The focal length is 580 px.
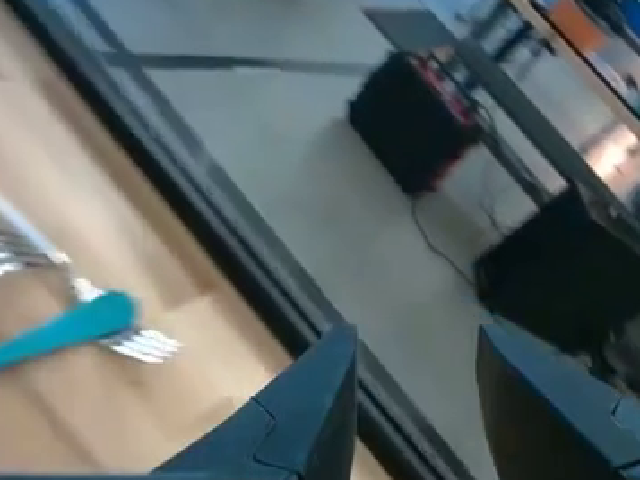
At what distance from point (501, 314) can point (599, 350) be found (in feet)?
2.192

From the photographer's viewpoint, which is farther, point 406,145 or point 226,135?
point 406,145

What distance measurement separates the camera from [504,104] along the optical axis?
2.506 meters

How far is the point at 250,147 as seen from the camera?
6.760 feet

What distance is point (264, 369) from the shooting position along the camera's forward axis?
0.333 m

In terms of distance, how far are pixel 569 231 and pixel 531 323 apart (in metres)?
0.488

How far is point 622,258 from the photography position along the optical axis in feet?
6.770

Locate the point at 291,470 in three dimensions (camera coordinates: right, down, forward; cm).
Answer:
(-0.3, 2.3, 5.8)

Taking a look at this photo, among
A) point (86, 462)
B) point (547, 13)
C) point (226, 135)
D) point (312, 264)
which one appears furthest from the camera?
point (547, 13)

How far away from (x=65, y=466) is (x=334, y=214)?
1.883m

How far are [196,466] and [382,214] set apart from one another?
2.267 meters

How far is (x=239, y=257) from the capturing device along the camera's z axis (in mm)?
356

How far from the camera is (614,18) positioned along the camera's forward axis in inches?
99.34

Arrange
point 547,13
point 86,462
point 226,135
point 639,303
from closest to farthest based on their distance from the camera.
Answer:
1. point 86,462
2. point 226,135
3. point 639,303
4. point 547,13

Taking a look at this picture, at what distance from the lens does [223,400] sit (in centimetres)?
30.5

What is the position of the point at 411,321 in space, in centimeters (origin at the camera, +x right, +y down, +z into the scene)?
(31.5, 27.7, 196.7)

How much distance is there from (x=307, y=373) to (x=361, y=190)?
2258 millimetres

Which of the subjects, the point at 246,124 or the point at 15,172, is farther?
the point at 246,124

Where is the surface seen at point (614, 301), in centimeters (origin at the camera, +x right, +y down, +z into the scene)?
(117.4, 24.5, 222.2)

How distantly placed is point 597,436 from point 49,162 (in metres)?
0.337

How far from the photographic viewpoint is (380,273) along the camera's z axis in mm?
2038

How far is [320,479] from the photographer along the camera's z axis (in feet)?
0.209
